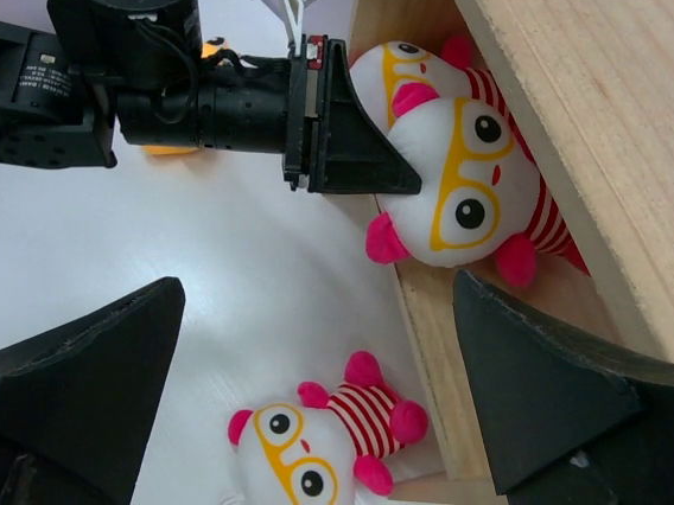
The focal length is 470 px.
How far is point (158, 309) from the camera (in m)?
0.13
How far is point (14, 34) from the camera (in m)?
0.27
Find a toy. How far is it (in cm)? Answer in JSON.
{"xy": [303, 452], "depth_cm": 42.6}
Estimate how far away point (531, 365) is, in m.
0.09
